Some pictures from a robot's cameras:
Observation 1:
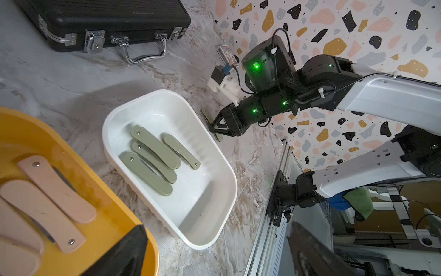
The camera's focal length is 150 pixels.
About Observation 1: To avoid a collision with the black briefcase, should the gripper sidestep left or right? Right
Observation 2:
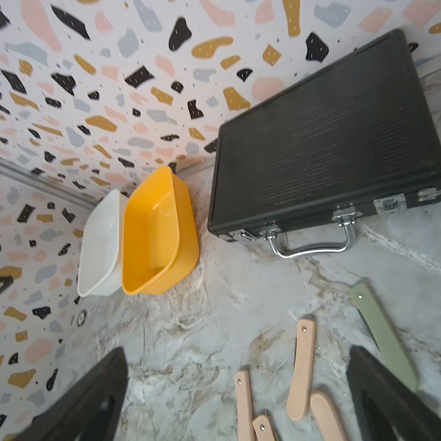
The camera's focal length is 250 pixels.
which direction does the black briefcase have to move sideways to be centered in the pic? Left
